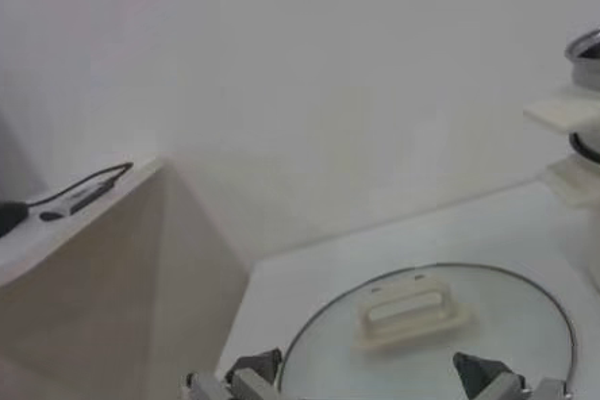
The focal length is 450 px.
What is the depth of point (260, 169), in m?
0.666
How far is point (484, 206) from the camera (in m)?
0.645
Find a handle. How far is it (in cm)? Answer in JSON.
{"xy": [580, 111], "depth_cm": 30.4}
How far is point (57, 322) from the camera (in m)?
0.792
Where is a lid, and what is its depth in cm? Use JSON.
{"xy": [375, 346], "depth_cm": 41.6}
